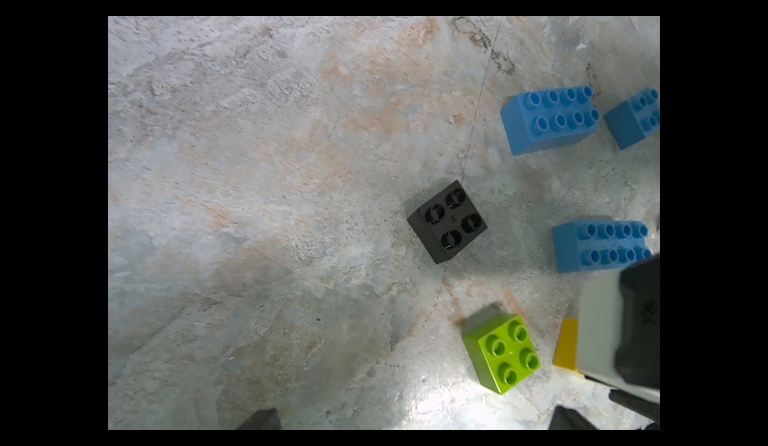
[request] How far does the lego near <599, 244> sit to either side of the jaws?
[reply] 12.5 centimeters right or so.
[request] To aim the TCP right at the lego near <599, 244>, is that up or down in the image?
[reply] Up, as the camera sees it.
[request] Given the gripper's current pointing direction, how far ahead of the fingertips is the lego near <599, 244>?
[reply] 11.3 centimeters more.
